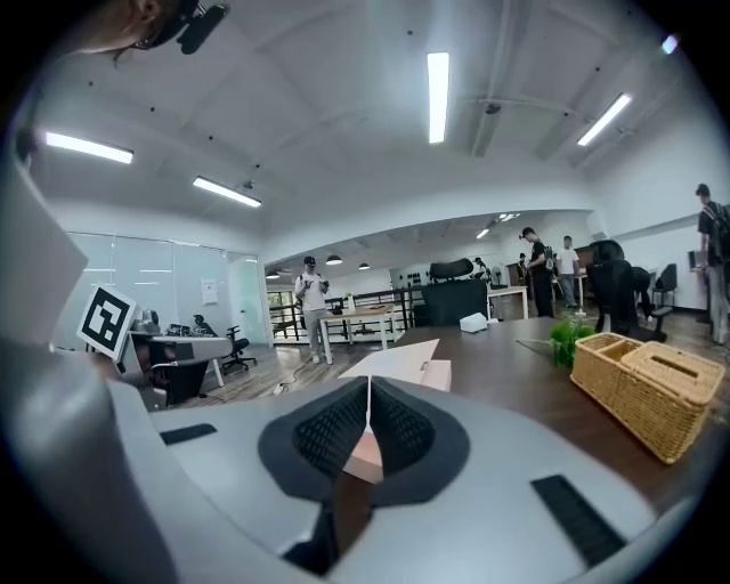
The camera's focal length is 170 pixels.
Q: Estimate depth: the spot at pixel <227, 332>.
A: 283.5 centimeters
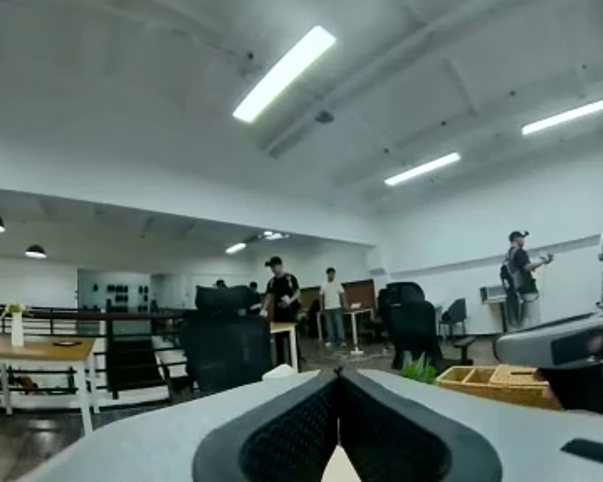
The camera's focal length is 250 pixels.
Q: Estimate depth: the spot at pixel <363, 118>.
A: 324.4 centimeters
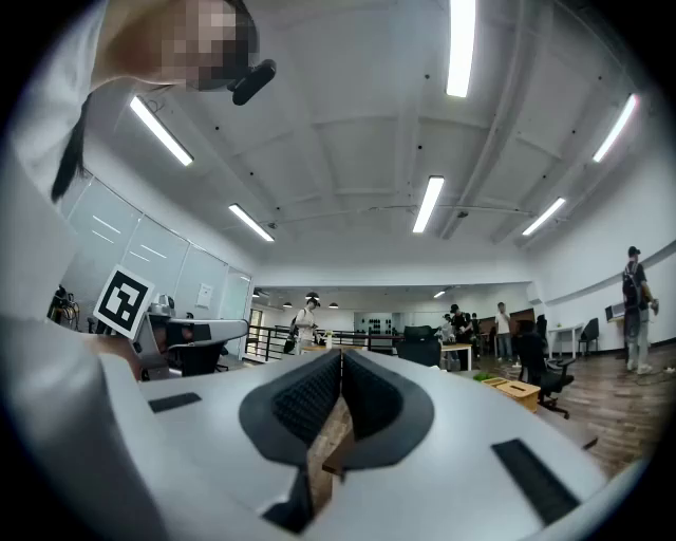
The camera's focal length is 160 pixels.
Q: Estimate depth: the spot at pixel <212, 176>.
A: 238.9 centimeters
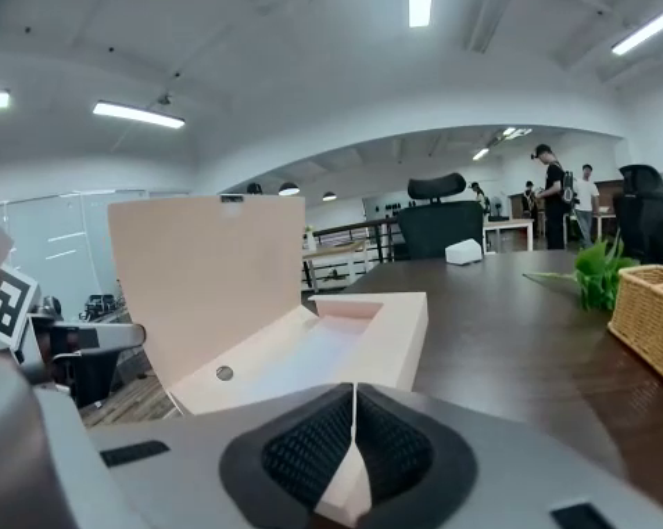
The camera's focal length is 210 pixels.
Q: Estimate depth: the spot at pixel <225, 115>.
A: 325.7 centimeters
